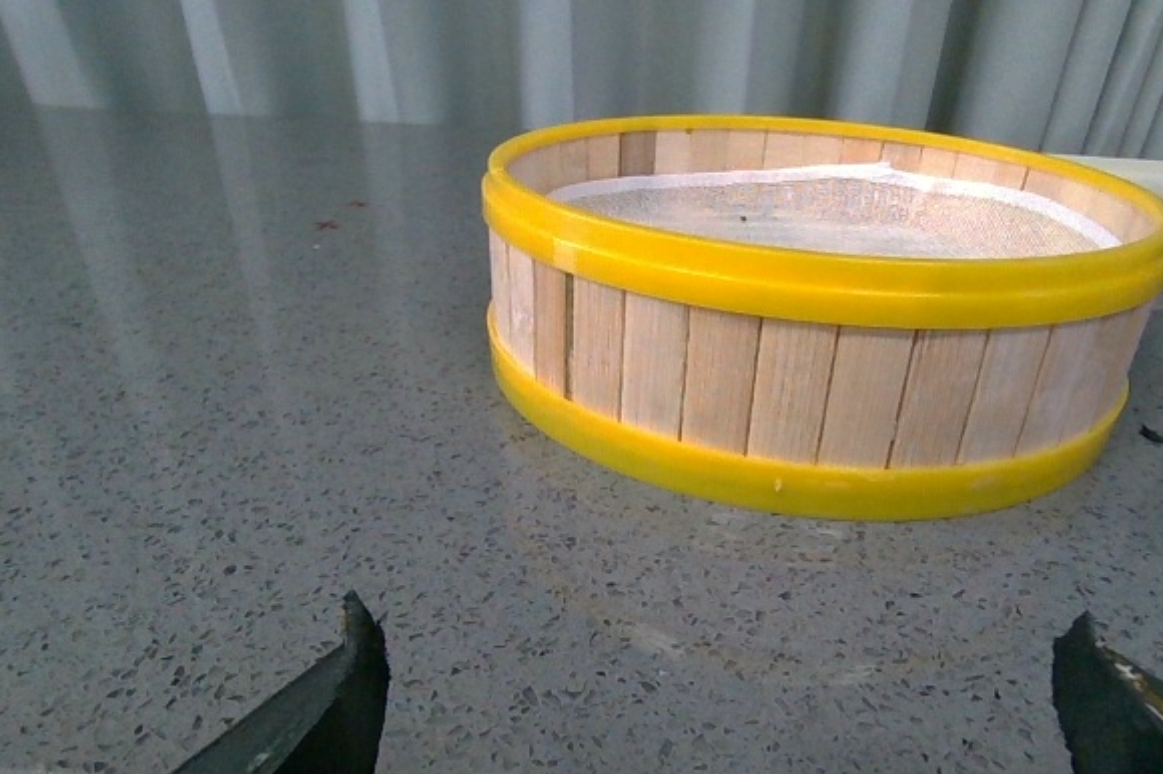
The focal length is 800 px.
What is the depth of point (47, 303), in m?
0.319
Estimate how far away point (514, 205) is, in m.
0.219
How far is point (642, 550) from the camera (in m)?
0.197
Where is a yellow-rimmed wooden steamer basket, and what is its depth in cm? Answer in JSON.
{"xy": [754, 375], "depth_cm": 19.5}
